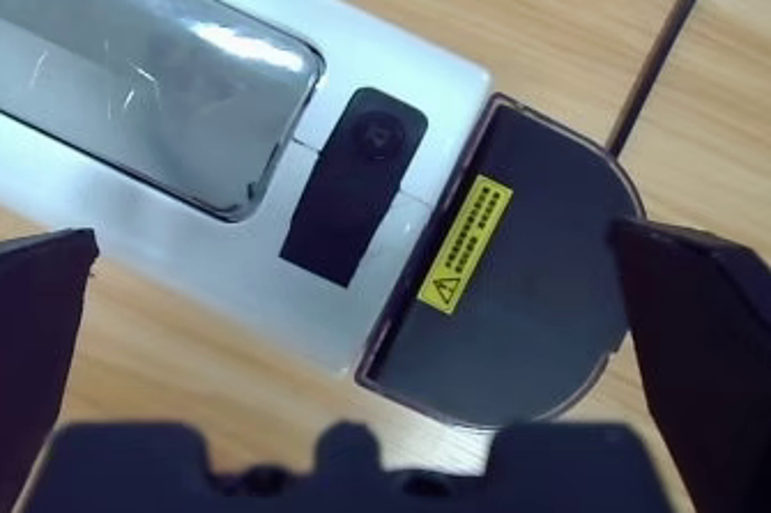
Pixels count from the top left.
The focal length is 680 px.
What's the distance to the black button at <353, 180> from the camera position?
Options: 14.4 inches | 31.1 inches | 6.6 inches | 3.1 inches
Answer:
6.6 inches
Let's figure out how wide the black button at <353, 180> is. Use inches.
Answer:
0.8 inches
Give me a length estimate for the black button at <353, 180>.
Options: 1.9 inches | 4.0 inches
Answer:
1.9 inches
